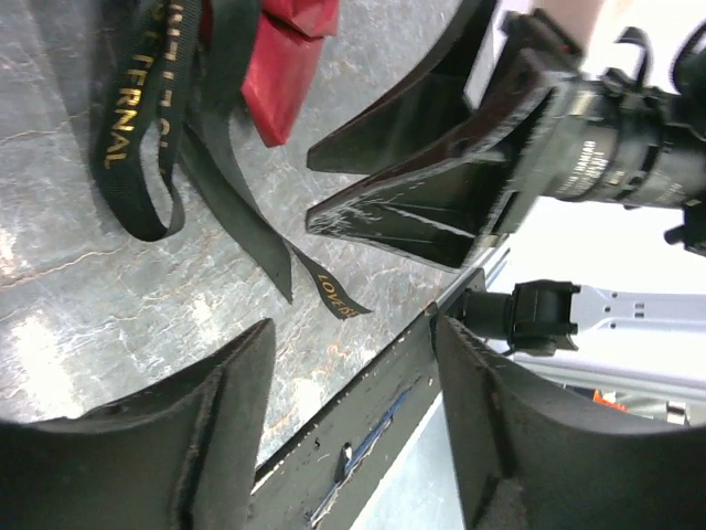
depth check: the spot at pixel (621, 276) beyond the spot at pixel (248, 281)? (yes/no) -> Yes
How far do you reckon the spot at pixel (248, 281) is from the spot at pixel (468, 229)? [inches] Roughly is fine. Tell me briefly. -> I'd say 5 inches.
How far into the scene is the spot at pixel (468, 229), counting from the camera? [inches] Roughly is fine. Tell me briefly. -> About 8 inches.
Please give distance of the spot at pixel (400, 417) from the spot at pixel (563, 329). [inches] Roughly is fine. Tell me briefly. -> My estimate is 8 inches.
